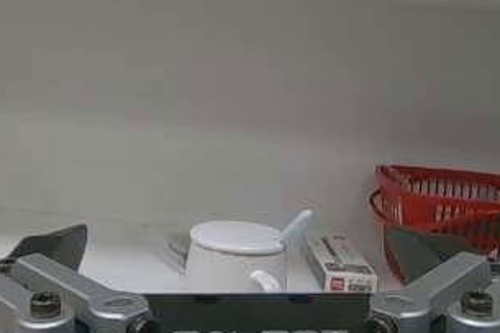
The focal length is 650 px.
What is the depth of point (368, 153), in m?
0.85
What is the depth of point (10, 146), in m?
0.87
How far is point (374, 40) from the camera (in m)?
0.84
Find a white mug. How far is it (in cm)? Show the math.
Position in the image: (233, 256)
Opposite edges: (187, 257), (286, 257)
Span in the image = 286 - 187 = 99 px
Actual span ≈ 8.0 cm
Distance = focal length * actual span / span in the image = 650 * 8.0 / 99 = 52.5 cm
